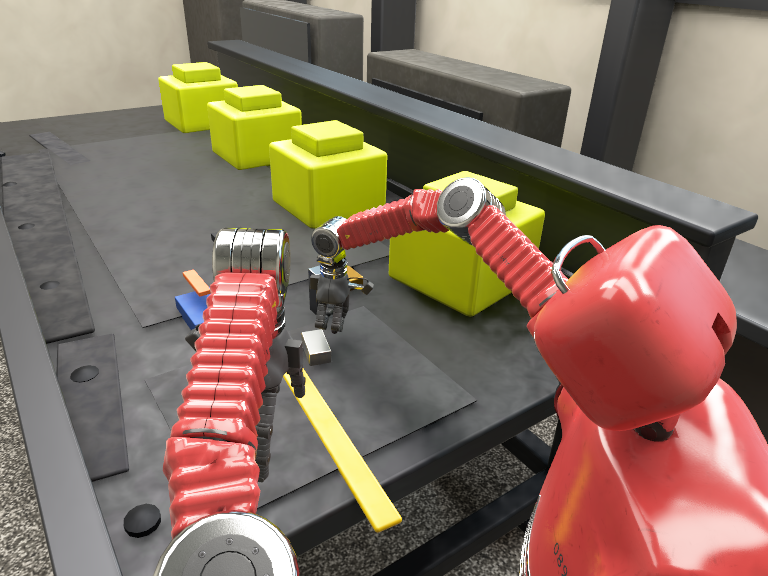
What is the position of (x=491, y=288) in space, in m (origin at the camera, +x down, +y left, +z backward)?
(0.001, -0.275, -1.494)

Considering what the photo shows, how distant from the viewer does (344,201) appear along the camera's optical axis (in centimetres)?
192.7

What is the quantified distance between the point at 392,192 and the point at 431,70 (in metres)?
0.79

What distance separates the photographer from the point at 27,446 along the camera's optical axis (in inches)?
40.14

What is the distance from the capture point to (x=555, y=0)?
10.426 ft

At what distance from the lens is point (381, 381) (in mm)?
1250

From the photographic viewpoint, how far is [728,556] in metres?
0.47

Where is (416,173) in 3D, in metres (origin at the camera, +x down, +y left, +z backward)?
(-0.412, -0.117, -2.101)

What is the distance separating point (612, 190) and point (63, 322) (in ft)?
4.48

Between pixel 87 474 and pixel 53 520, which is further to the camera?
pixel 87 474

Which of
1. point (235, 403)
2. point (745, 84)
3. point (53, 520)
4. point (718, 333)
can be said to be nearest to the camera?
point (235, 403)

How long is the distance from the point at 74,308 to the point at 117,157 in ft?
4.04

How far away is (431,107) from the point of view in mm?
2120

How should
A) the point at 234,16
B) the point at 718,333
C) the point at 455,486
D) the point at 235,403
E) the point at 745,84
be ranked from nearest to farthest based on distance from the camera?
1. the point at 235,403
2. the point at 718,333
3. the point at 455,486
4. the point at 745,84
5. the point at 234,16

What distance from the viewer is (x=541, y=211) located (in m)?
1.55

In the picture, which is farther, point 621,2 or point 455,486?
point 621,2

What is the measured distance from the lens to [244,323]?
53.9 centimetres

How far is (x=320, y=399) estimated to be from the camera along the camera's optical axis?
1189 mm

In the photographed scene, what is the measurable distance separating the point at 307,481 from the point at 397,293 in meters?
0.68

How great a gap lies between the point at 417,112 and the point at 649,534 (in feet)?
5.80

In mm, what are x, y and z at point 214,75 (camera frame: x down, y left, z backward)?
(-1023, 816, -2814)

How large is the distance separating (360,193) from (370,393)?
91.0 cm

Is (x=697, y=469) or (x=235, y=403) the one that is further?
(x=697, y=469)
